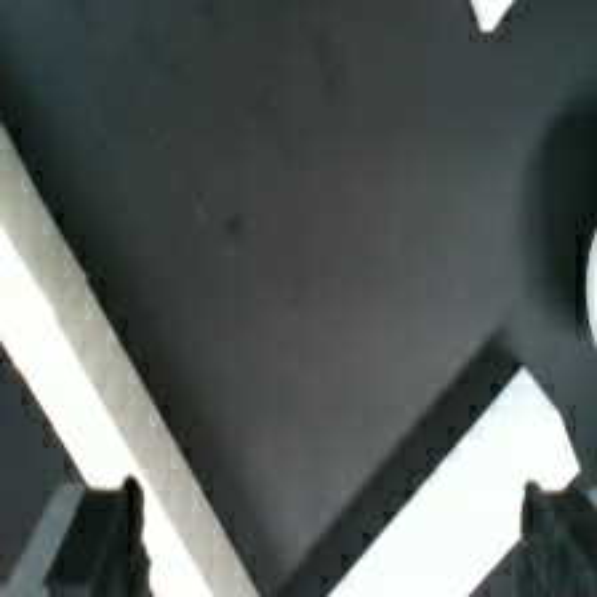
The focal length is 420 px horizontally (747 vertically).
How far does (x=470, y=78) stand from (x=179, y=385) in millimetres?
160

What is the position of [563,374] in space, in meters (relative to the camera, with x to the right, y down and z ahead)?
(0.133, 0.023, 0.215)

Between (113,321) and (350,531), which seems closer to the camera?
(113,321)

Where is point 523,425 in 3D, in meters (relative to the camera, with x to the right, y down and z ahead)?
(0.102, 0.034, 0.194)

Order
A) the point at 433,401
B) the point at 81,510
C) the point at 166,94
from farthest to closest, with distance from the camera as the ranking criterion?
the point at 433,401, the point at 166,94, the point at 81,510

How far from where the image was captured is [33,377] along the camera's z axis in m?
0.17

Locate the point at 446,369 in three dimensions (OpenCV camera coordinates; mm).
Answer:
(73, 21, 213)

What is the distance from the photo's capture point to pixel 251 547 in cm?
22.5

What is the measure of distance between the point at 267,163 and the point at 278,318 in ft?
0.14

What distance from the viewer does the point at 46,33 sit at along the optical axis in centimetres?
18.1

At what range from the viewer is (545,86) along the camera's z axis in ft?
0.63

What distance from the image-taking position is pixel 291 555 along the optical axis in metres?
0.23

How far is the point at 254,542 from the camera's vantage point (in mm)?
225

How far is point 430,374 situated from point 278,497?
8.6 cm

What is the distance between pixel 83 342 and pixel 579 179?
0.751ft

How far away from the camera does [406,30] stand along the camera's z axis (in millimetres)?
186

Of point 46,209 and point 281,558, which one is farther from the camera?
point 281,558

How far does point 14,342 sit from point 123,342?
0.04m

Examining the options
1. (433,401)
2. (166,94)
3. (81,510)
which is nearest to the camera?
(81,510)

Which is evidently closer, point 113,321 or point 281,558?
point 113,321

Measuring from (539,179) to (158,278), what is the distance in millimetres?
182

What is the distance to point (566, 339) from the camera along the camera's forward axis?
0.21 metres

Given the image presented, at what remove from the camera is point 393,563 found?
0.21 metres
